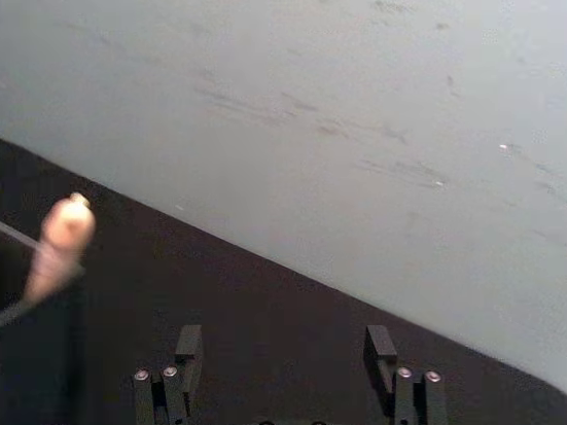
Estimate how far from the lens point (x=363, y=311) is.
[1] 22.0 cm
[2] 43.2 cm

2

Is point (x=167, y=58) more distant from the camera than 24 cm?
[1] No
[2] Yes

2

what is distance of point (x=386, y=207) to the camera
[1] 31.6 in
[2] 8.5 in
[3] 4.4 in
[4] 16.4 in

4

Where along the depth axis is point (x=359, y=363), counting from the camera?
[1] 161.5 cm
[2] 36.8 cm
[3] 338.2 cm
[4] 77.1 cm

2

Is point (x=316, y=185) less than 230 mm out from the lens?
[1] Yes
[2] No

2

